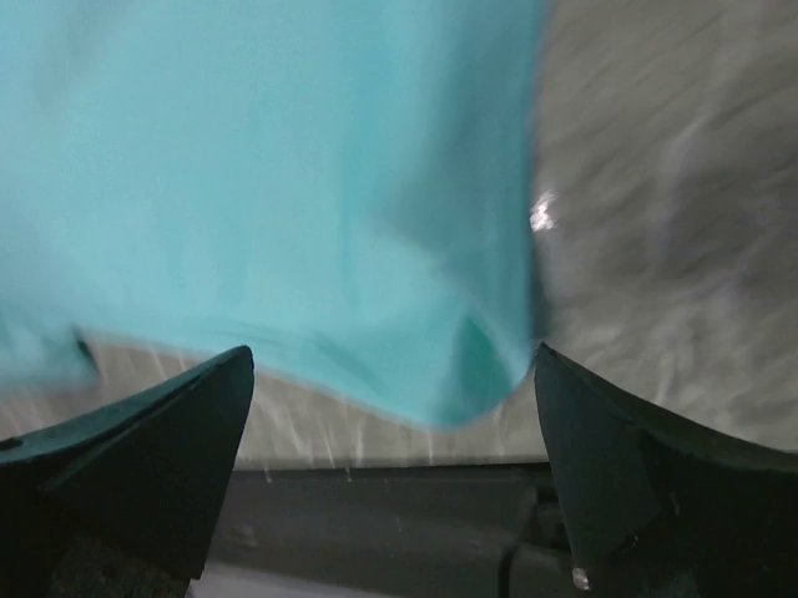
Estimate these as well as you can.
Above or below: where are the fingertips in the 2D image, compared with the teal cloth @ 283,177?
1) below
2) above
1
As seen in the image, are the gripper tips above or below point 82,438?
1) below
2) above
2
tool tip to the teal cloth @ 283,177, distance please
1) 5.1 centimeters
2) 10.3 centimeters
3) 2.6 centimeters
2
